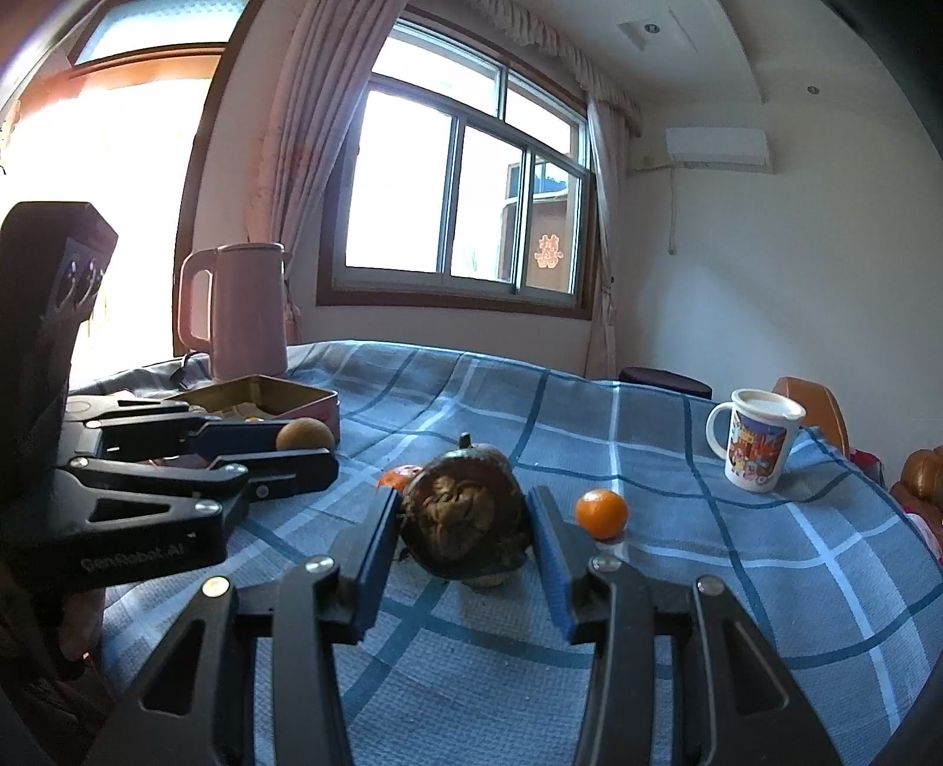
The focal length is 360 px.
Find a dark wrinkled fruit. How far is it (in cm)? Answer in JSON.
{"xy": [463, 525], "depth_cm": 9.8}
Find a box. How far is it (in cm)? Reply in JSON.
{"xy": [286, 400], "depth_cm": 38.7}
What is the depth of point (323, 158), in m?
0.955
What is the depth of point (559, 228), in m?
2.176
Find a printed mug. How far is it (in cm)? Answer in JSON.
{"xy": [764, 418], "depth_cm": 27.1}
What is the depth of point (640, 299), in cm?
238.3
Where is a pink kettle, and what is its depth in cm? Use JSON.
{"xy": [243, 342], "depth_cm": 48.0}
